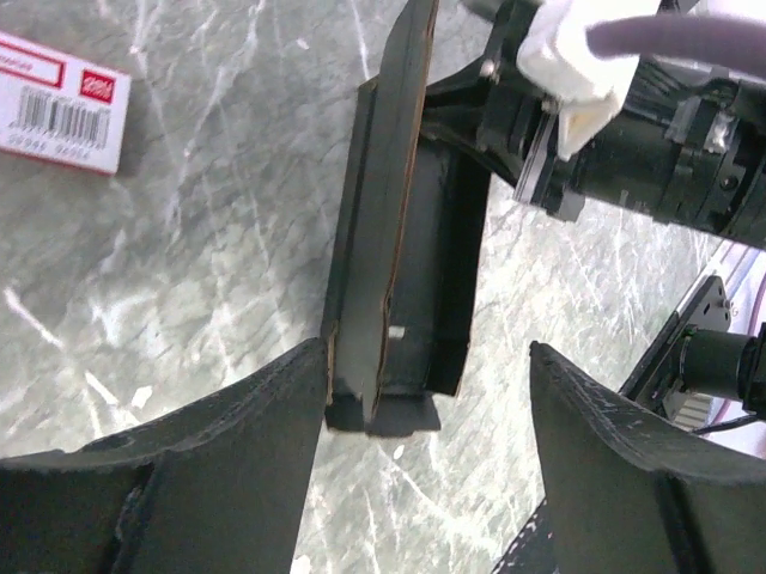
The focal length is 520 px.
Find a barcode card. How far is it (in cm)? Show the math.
Position in the image: (34, 102)
Opposite edges: (17, 152), (41, 47)
Size in the image = sqrt((41 - 17)^2 + (152 - 47)^2) = 108 px
Actual size ≈ 3.7 cm
Distance = focal length * actual size / size in the image = 520 * 3.7 / 108 = 17.8 cm
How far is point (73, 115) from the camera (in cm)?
18.4
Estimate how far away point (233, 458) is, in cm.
8.4
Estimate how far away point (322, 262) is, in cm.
26.6
